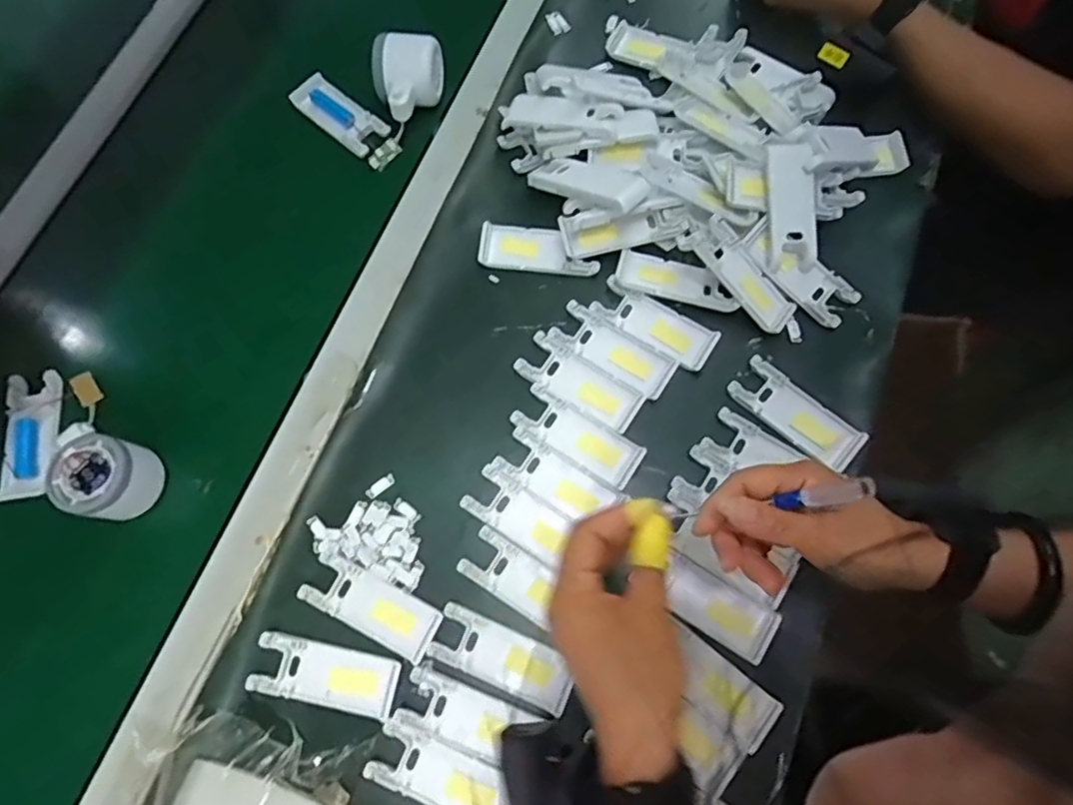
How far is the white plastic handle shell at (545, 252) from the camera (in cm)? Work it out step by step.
Edge pixels: (478, 248), (600, 263)
Physical size ≈ 10.8 cm
Apparent size = √((600 − 478)² + (263 − 248)²) = 123 px
Focal length ≈ 600 px
Depth = focal length × physical size ÷ apparent size = 600 × 10.8 ÷ 123 = 52.7 cm
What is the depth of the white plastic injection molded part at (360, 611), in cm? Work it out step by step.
Edge pixels: (301, 585), (423, 656)
Physical size ≈ 10.5 cm
Apparent size = √((423 − 301)² + (656 − 585)²) = 141 px
Depth = focal length × physical size ÷ apparent size = 600 × 10.5 ÷ 141 = 44.7 cm
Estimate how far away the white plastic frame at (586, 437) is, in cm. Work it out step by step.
Edge pixels: (514, 412), (630, 479)
Physical size ≈ 10.8 cm
Apparent size = √((630 − 514)² + (479 − 412)²) = 134 px
Depth = focal length × physical size ÷ apparent size = 600 × 10.8 ÷ 134 = 48.4 cm
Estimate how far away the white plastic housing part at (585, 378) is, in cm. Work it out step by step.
Edge pixels: (517, 359), (627, 428)
Physical size ≈ 10.7 cm
Apparent size = √((627 − 517)² + (428 − 359)²) = 130 px
Depth = focal length × physical size ÷ apparent size = 600 × 10.7 ÷ 130 = 49.4 cm
